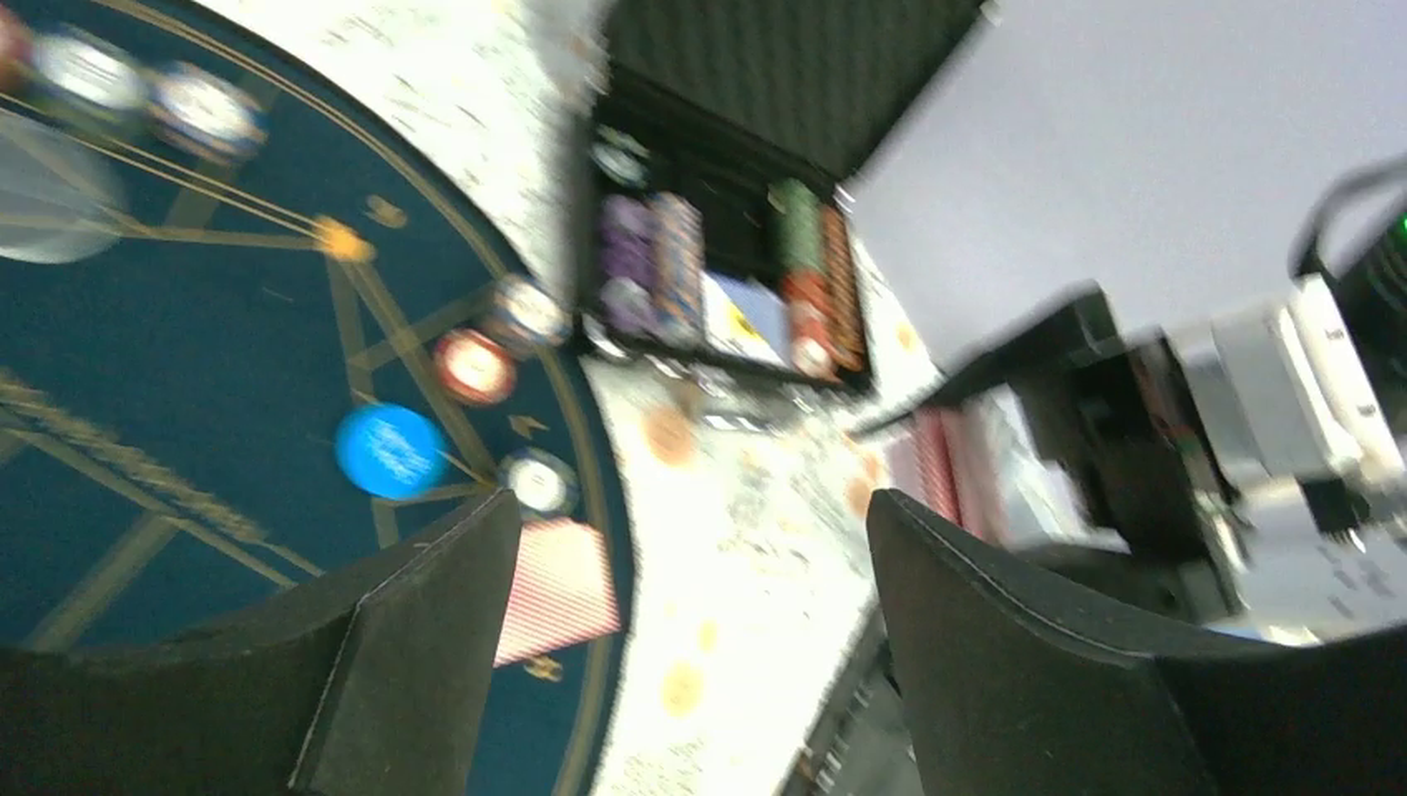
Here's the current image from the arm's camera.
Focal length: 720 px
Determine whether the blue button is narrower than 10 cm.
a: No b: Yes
b: Yes
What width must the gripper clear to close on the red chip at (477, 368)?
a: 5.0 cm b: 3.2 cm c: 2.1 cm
a: 5.0 cm
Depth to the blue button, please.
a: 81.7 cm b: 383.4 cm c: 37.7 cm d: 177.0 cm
c: 37.7 cm
